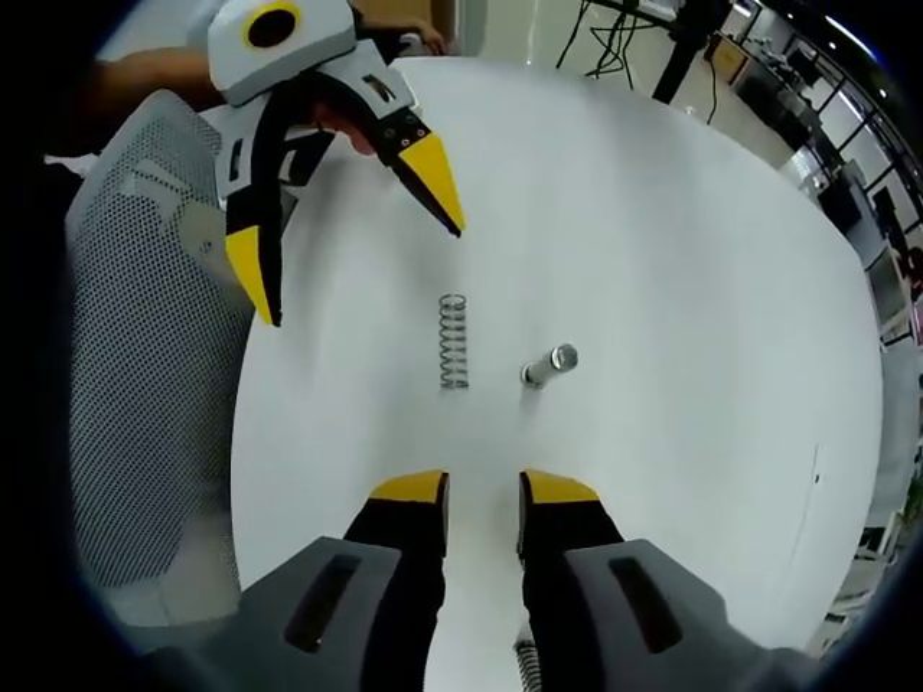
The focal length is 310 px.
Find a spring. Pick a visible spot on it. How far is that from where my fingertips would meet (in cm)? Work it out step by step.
Where the fingertips would meet: pixel (481, 481), depth ≈ 12.5 cm
Spring: pixel (453, 332), depth ≈ 17.6 cm
Forward = object depth - fingertip depth = 17.6 - 12.5 = 5.1 cm
Right of the fingertips ≈ -1.5 cm
Down from the fingertips ≈ -6.7 cm
Distance = √(forward² + right² + down²) = √(5.1² + (-1.5)² + (-6.7)²) = 8.6 cm
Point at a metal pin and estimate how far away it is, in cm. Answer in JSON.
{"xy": [558, 361], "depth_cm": 11.4}
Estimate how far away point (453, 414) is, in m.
0.17
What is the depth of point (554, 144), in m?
0.22
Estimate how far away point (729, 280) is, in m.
0.20
